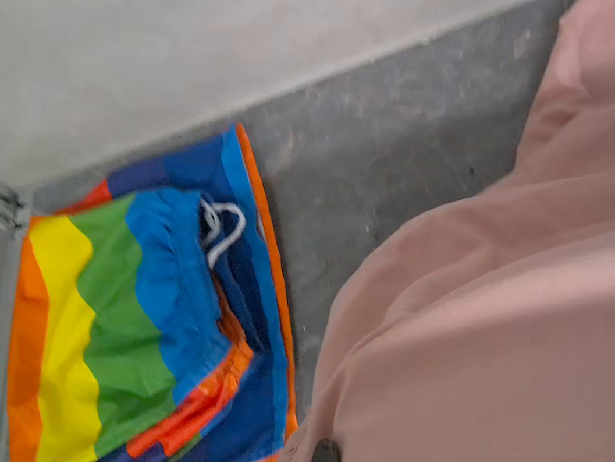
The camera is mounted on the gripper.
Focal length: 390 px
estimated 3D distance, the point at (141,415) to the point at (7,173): 41.3 cm.
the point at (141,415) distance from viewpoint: 32.2 cm.
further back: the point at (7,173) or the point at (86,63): The point at (7,173).
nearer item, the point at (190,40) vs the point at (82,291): The point at (82,291).
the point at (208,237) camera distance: 38.0 cm.
